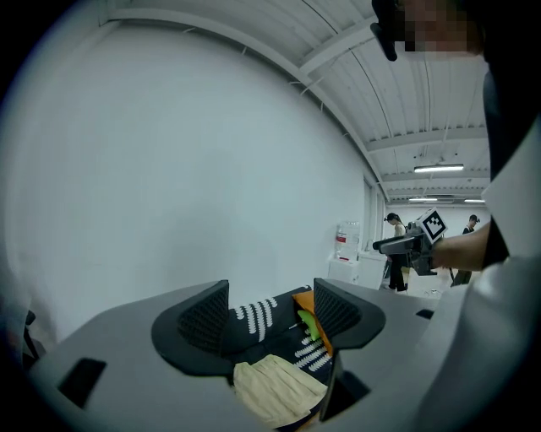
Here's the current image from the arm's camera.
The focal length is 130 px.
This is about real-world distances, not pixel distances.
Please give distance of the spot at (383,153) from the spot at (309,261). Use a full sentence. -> The distance of the spot at (383,153) from the spot at (309,261) is about 329.7 cm.
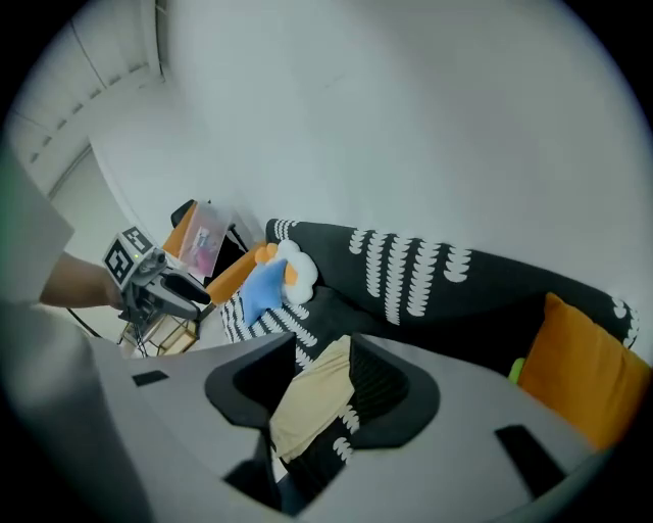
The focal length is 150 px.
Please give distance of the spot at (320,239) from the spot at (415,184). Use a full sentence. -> The distance of the spot at (320,239) from the spot at (415,184) is about 38.5 cm.
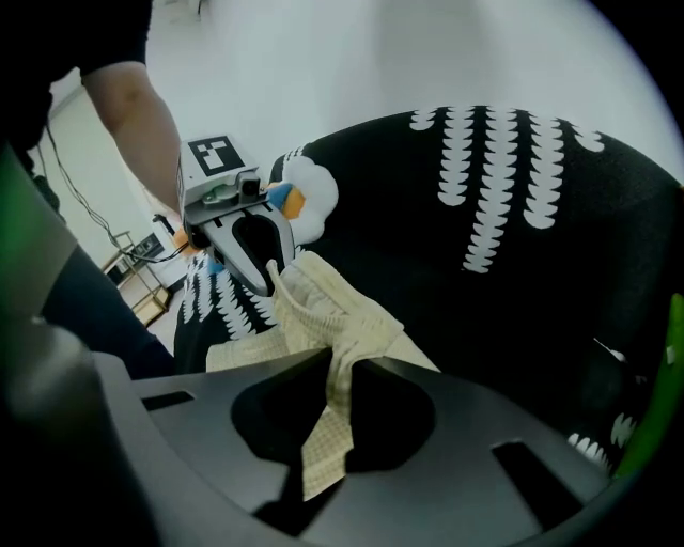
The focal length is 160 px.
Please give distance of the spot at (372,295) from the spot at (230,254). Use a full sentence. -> The distance of the spot at (372,295) from the spot at (230,254) is about 21.1 cm.
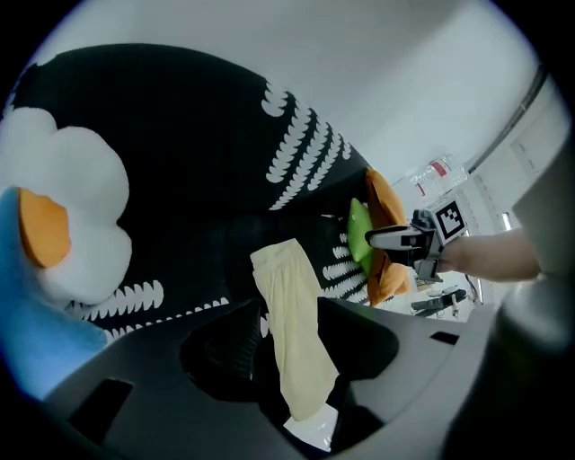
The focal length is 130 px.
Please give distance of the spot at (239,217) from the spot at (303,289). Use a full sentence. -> The distance of the spot at (239,217) from the spot at (303,289) is about 25.1 cm.
